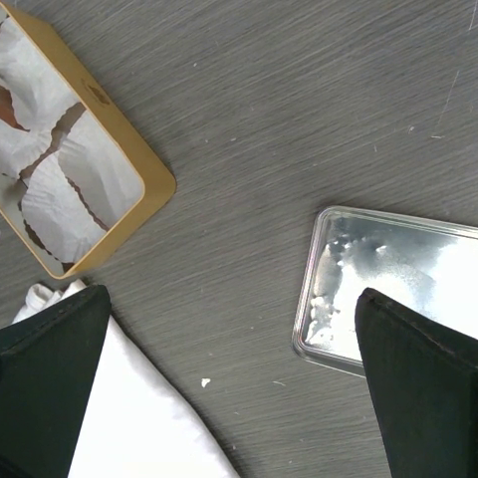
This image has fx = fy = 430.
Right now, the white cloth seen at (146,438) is 27.9 cm from the gripper tips.
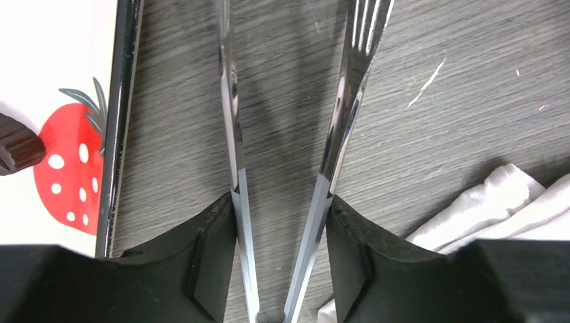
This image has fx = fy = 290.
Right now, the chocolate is 11.3 cm from the gripper tips.
